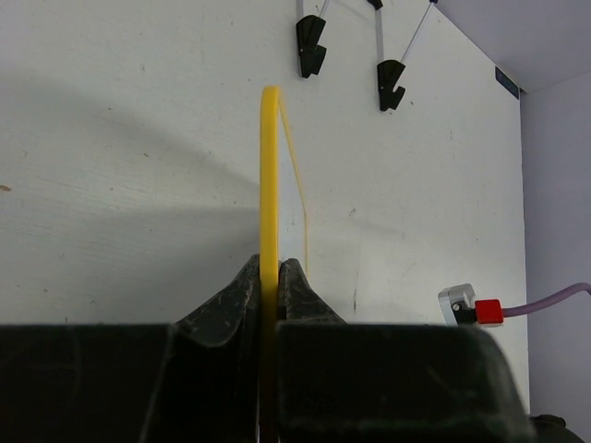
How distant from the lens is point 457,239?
59.8 cm

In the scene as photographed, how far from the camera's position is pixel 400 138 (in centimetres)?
53.6

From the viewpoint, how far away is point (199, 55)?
1.185 feet

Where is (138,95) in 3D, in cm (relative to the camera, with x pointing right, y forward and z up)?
(-13.5, 32.2, 11.6)

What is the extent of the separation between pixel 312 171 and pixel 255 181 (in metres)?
0.081

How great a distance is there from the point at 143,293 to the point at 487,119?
0.704m

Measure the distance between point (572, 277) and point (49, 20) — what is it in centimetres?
90.0

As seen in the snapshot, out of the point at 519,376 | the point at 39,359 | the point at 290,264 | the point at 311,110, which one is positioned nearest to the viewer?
the point at 39,359

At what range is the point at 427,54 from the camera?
0.606 meters

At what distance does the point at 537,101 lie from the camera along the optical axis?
0.823m

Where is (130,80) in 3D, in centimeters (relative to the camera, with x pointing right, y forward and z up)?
(-14.0, 31.9, 12.8)

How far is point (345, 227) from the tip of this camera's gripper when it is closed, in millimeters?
313

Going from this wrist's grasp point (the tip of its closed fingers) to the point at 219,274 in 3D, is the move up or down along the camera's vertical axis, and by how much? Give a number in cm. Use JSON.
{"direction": "down", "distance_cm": 3.1}

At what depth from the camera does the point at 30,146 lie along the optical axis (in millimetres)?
272

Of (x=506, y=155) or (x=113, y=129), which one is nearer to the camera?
(x=113, y=129)

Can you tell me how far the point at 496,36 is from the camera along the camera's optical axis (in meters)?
0.698

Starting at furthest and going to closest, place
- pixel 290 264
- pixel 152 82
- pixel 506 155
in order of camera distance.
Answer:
pixel 506 155 → pixel 152 82 → pixel 290 264

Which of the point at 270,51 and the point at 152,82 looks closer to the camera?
the point at 152,82

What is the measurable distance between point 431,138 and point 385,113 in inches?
4.44

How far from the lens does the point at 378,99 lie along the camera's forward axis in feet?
1.693

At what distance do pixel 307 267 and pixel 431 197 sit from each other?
0.891ft

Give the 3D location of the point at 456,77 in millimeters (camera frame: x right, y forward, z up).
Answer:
(306, 655, 270)

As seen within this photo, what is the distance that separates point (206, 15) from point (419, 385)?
420mm

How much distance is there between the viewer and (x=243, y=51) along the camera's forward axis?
391 millimetres

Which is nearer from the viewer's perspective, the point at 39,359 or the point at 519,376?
the point at 39,359

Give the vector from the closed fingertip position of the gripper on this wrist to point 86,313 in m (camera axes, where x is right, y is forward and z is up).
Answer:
(-0.153, 0.132, -0.052)

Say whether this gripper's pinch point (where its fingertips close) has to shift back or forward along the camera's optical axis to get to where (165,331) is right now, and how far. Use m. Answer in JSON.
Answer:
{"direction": "back", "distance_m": 0.109}
